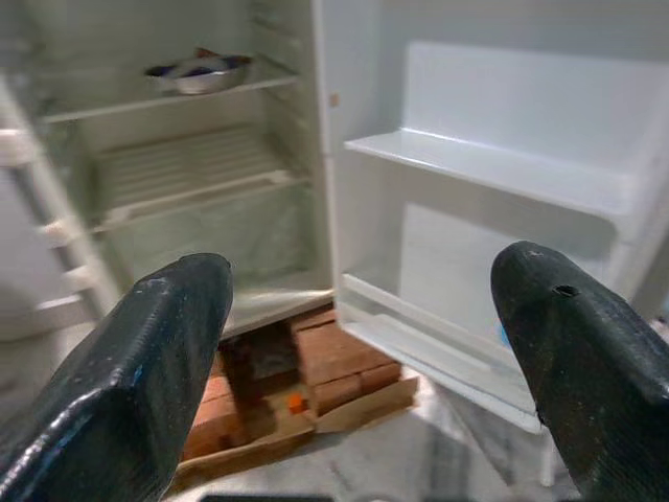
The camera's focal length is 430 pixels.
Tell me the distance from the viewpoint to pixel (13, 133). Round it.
Depth: 52 centimeters.
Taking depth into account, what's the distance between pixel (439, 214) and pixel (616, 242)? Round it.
About 23 centimeters apart.
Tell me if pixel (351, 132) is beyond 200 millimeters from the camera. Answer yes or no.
yes
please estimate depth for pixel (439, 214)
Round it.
Maybe 60 centimeters.
